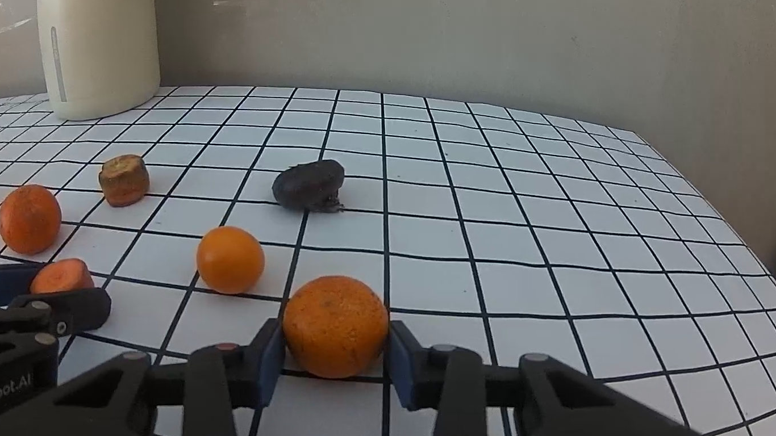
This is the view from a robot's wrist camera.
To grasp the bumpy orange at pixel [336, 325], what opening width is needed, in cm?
3.5 cm

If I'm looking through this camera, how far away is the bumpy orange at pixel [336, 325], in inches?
5.1 in

